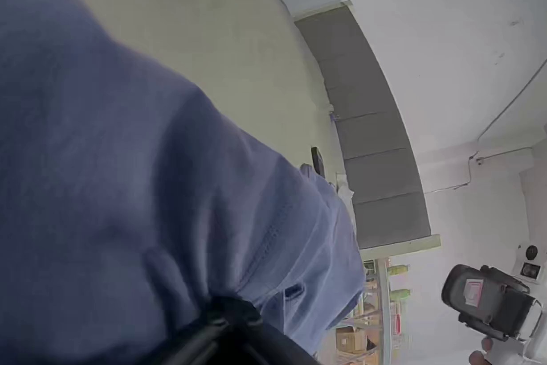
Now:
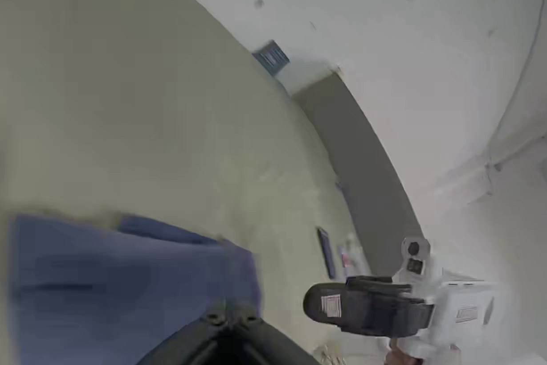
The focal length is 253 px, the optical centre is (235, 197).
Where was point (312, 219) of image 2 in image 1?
[309, 136]
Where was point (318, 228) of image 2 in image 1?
[314, 148]
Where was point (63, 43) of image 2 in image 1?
out of view
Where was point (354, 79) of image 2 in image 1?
[363, 24]
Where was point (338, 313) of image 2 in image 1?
moved
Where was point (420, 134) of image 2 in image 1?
[415, 107]
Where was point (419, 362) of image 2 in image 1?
moved
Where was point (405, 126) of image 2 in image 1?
[402, 93]
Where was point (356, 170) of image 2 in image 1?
[355, 108]
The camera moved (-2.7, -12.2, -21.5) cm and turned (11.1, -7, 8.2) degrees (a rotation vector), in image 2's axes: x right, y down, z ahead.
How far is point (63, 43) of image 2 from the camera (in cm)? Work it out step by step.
Match in image 1: out of view, so can't triangulate
Estimated depth ≈ 22.0 cm
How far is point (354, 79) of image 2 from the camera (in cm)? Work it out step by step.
Match in image 1: (363, 24)
Lens distortion: too large to triangulate
Estimated depth ≈ 146.0 cm
